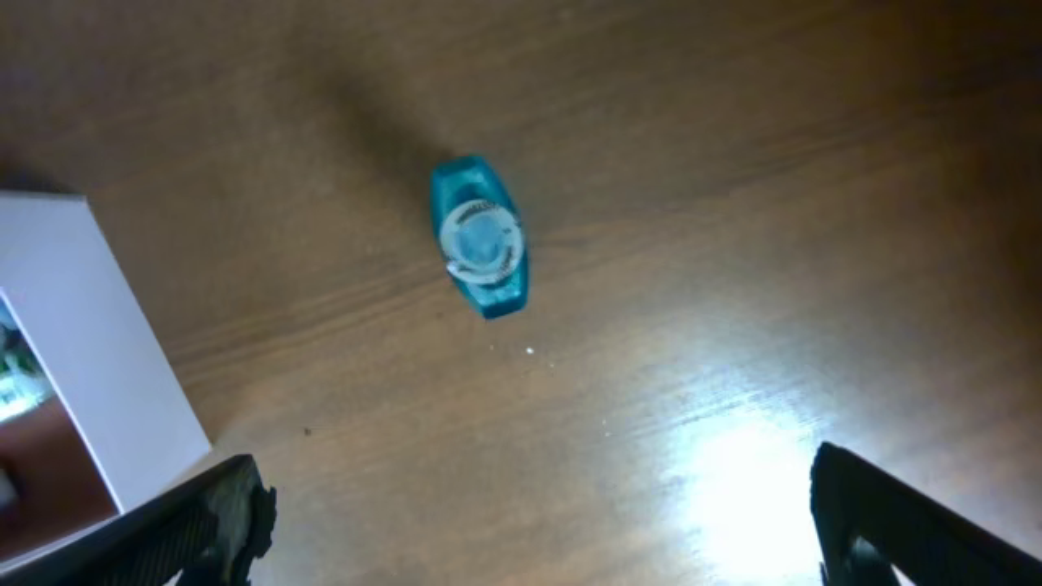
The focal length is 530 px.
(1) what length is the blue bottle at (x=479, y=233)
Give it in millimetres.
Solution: ~75 millimetres
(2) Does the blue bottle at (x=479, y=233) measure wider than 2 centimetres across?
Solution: yes
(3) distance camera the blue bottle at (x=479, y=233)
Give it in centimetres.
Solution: ~19.6 centimetres
